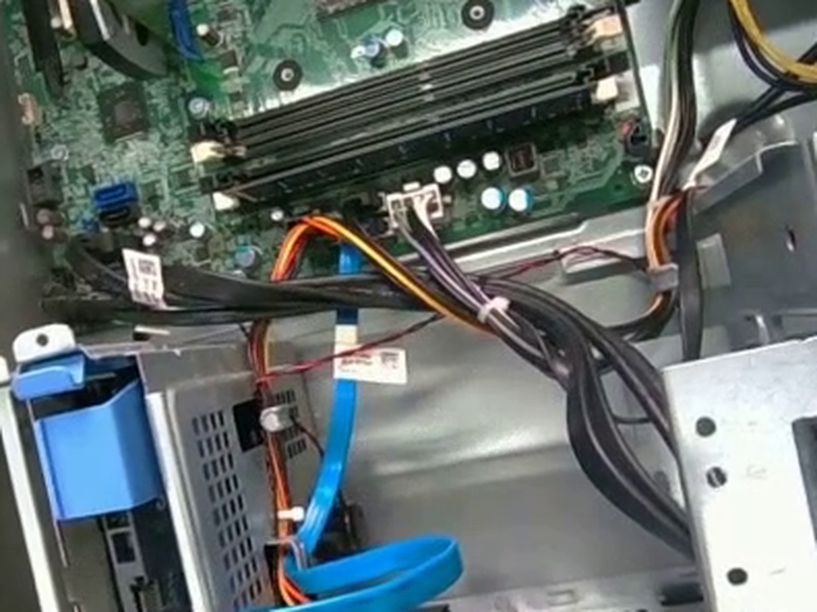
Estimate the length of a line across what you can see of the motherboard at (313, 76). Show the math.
Actual size ≈ 25.2 cm
Edges: (17, 76), (633, 76)
Apparent size = 633 - 17 = 616 px
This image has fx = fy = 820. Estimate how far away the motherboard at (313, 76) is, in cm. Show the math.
Distance = focal length * actual size / apparent size = 820 * 25.2 / 616 = 33.5 cm
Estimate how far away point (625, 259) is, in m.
0.299
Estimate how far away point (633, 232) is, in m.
0.299
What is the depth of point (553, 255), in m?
0.309
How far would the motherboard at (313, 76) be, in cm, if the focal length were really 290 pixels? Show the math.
Distance = focal length * actual size / apparent size = 290 * 25.2 / 616 = 11.9 cm
